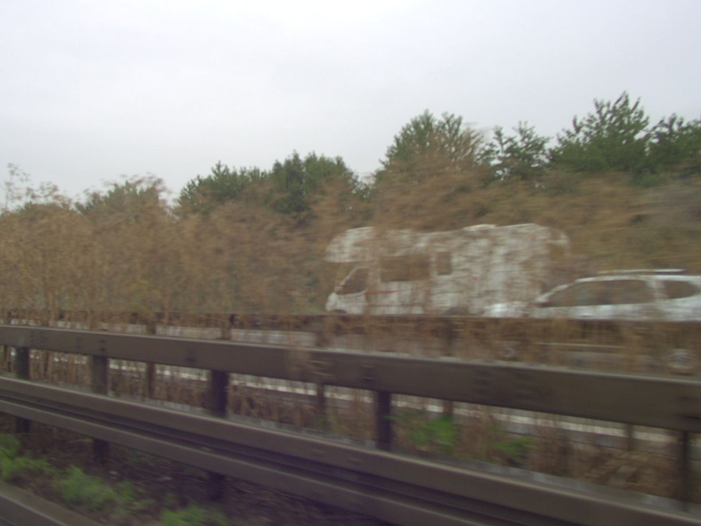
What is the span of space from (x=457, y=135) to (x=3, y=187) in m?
7.39

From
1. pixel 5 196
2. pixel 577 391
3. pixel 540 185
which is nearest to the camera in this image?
pixel 577 391

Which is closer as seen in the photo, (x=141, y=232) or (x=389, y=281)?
(x=389, y=281)

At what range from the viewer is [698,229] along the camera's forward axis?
123 inches

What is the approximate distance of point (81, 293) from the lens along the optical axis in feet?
19.5

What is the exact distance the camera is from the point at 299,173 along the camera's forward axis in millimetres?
40340

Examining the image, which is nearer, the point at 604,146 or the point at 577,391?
the point at 577,391

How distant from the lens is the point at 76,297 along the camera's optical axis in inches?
252

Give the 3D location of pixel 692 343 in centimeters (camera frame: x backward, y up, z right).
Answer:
(-280, -34, 144)

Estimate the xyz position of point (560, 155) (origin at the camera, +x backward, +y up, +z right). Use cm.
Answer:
(-3373, 545, 1081)

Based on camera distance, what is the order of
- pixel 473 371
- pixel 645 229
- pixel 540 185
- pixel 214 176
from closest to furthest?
pixel 473 371 < pixel 645 229 < pixel 540 185 < pixel 214 176

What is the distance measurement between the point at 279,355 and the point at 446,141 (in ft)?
9.70

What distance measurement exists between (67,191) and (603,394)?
5.63 meters

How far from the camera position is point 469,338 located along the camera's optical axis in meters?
3.70

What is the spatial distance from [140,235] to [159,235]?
32cm

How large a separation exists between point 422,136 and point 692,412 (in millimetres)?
1899

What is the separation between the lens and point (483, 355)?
3.21 metres

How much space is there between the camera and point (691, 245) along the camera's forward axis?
3.41 metres

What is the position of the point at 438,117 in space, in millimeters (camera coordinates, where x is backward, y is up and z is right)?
(-3435, 776, 467)

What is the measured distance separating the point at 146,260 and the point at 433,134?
357cm

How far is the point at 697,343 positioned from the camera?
2.74m

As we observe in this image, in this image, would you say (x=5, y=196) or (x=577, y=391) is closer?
(x=577, y=391)

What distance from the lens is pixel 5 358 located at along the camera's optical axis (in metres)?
8.34
